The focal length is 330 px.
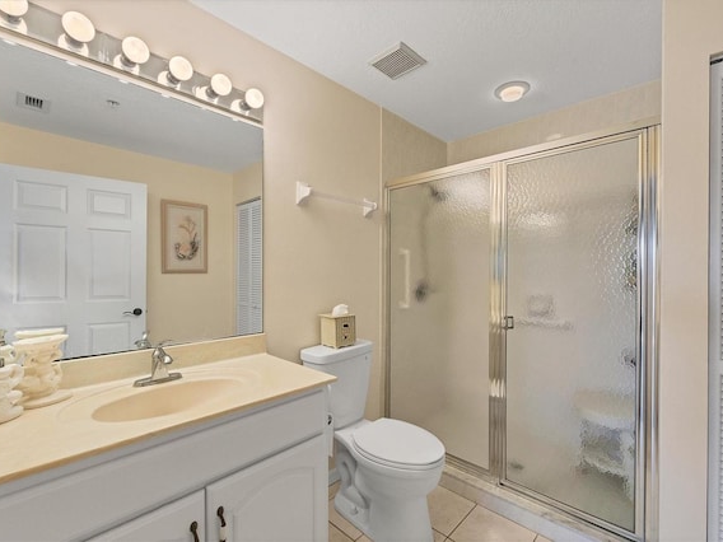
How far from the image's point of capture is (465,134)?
2.59m

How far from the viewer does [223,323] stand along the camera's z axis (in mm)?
1483

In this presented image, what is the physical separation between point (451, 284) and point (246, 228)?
4.01 ft

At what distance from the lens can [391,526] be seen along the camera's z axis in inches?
57.1

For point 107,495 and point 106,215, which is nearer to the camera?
point 107,495

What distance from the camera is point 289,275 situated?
1734mm

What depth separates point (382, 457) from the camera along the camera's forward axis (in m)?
1.38

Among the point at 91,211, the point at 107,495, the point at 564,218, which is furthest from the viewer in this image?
the point at 564,218

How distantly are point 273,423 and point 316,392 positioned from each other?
0.18 m

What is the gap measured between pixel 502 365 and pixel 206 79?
6.51 ft

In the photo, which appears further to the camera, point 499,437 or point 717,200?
point 499,437

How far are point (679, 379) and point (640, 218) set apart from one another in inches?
25.1

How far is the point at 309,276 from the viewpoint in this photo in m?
1.82

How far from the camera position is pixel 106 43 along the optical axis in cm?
122

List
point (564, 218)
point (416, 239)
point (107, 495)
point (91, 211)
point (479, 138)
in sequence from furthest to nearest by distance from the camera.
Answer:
point (479, 138), point (416, 239), point (564, 218), point (91, 211), point (107, 495)

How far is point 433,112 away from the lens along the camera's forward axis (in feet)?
7.34

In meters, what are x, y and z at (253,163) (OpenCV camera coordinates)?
(-0.50, -0.51, 1.58)

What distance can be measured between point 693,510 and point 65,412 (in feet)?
6.52

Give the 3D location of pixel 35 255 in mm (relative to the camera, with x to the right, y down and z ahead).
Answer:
(-1016, -49, 1080)

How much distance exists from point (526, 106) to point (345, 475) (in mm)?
2466

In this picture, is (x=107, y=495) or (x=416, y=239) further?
(x=416, y=239)

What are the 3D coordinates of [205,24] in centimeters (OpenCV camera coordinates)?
(-66, -105, 144)

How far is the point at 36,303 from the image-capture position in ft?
3.58
